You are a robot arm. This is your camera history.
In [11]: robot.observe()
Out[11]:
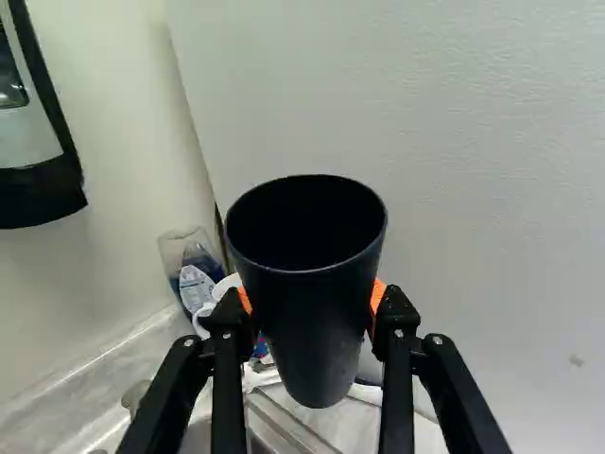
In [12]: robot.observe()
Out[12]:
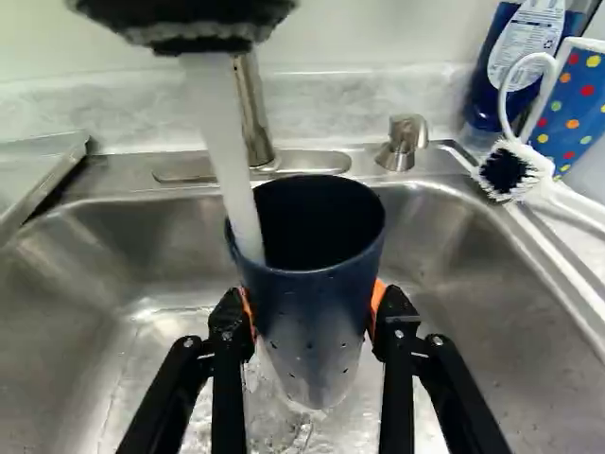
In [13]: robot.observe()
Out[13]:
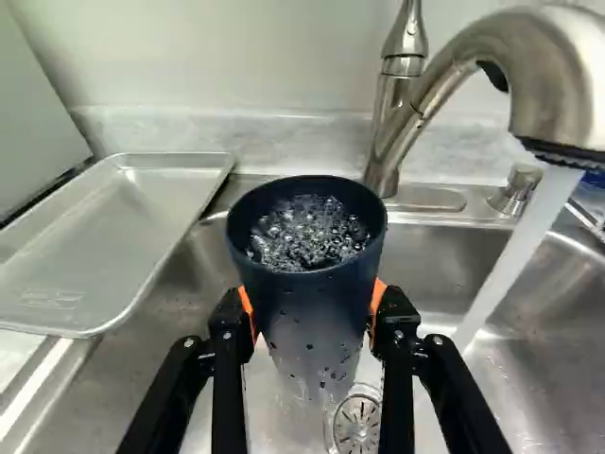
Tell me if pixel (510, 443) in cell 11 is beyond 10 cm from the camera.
Yes

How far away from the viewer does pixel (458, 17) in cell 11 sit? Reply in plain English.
Pixel (458, 17) in cell 11 sits about 14.9 cm away.

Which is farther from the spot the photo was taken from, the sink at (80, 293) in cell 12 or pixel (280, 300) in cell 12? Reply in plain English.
I'd go with the sink at (80, 293) in cell 12.

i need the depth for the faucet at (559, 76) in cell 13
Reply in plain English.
8.0 cm from the camera.

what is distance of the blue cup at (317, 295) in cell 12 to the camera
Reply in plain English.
Roughly 8.3 cm.

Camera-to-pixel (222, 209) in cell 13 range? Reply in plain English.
Approximately 33.0 cm.

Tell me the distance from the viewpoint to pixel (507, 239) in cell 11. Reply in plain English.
It's roughly 18.1 cm from the lens.

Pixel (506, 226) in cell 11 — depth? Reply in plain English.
Pixel (506, 226) in cell 11 sits about 17.8 cm away.

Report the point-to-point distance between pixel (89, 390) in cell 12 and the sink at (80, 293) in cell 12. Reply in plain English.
Just about 12.3 cm.

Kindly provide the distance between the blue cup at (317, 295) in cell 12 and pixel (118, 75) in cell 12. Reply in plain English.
40.1 cm

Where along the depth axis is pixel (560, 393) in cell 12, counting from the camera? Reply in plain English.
I'd estimate 18.4 cm.

